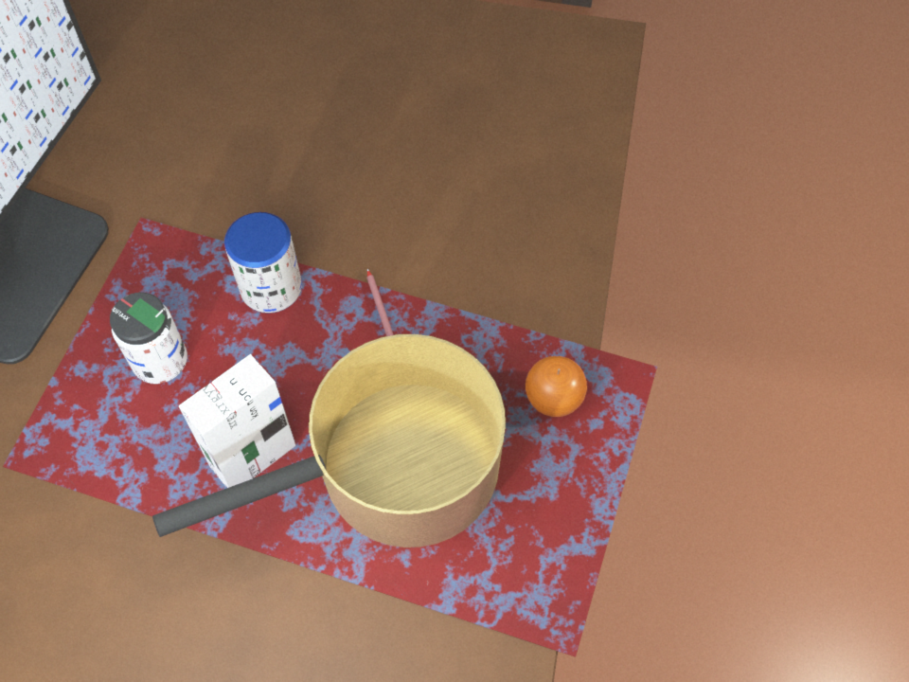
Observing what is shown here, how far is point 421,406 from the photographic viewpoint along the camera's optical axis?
1.30m

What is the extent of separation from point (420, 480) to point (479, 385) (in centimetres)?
12.6

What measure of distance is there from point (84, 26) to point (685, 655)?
1.32 meters

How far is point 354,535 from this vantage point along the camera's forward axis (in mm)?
1229

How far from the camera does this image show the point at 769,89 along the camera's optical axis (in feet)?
7.86

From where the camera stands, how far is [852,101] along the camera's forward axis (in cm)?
238.0

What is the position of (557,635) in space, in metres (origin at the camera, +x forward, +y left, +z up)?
(1.179, -0.106, -0.303)

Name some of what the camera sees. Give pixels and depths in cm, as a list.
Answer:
- box (240,422): 114.4 cm
- jar (148,337): 122.4 cm

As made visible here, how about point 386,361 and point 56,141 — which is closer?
point 386,361

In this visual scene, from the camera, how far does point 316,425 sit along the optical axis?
3.924ft

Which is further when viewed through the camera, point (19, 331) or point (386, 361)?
point (19, 331)

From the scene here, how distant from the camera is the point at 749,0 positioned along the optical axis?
251.4 centimetres

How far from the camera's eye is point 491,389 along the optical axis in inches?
47.17

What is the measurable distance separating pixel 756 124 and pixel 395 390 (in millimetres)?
1350

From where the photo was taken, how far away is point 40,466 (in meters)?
1.27

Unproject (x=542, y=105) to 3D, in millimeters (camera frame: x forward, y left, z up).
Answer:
(1505, -115, 309)

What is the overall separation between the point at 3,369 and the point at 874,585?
1399 mm
